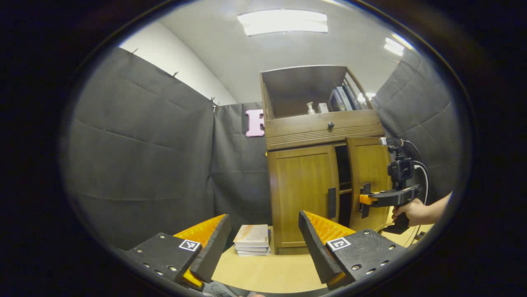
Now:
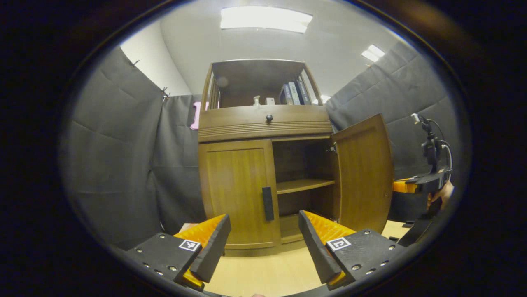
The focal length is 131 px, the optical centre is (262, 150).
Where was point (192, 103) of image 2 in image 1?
[244, 111]
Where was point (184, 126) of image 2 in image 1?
[239, 133]
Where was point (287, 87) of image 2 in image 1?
[336, 92]
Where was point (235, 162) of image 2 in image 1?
[300, 168]
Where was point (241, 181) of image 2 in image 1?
[306, 186]
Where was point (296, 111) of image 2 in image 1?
[351, 117]
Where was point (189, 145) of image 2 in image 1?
[246, 151]
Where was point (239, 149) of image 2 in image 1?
[304, 155]
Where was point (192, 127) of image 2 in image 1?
[247, 134]
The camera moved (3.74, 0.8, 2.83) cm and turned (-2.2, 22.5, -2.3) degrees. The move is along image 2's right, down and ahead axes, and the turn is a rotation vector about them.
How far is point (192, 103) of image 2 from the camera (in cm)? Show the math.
Match in image 1: (244, 111)
Lens distortion: too large to triangulate
Depth ~ 81.3 cm
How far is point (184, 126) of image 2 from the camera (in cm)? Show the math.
Match in image 1: (239, 133)
Lens distortion: too large to triangulate
Depth ~ 76.2 cm
